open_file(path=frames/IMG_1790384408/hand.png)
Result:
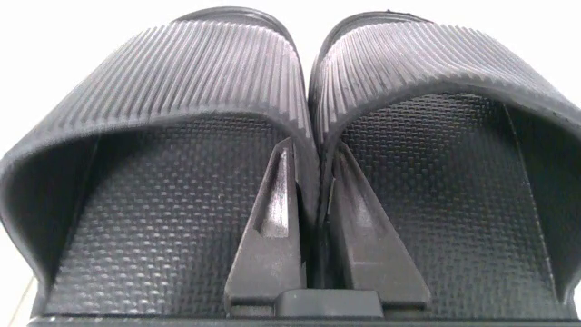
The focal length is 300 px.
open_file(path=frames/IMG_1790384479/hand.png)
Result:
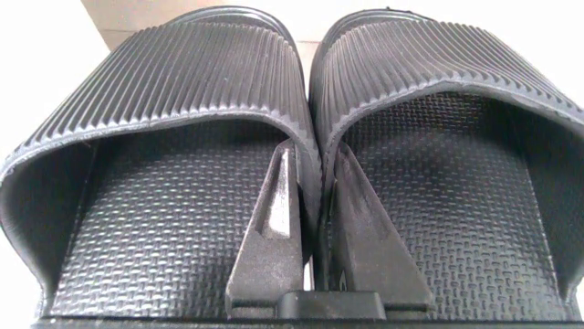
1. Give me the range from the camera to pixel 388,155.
14.1 centimetres.
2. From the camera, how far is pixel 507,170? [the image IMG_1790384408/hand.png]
14.5 centimetres.
